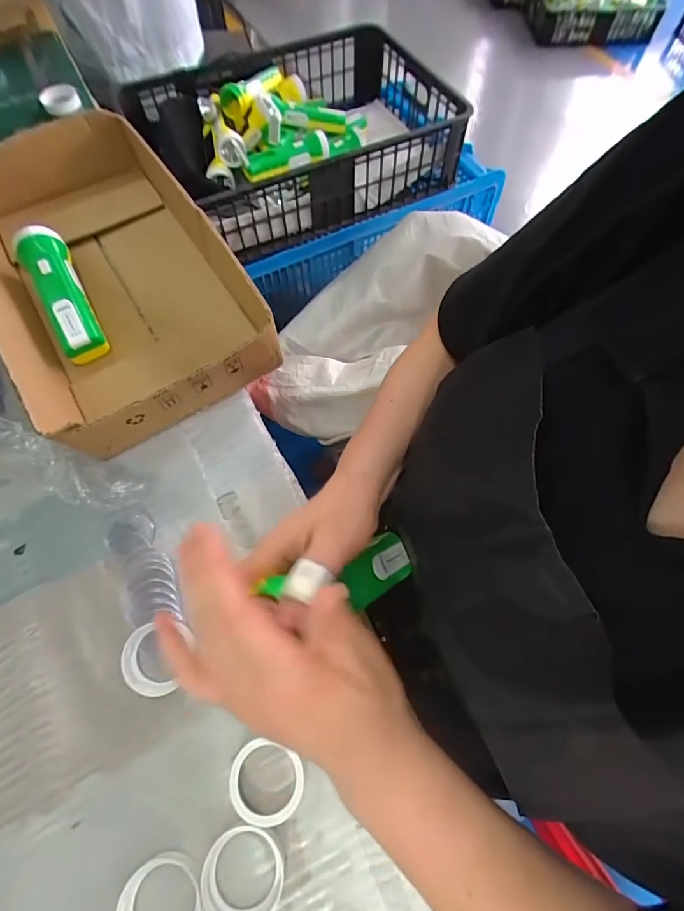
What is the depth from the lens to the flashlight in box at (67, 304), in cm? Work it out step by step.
Edges: (28, 225), (97, 359)
True size across the view ≈ 16.3 cm
Size in pixels = sqrt((97 - 28)^2 + (359 - 225)^2) = 151 px
Focal length ≈ 430 px
Depth = focal length * true size / size in pixels = 430 * 16.3 / 151 = 46.4 cm
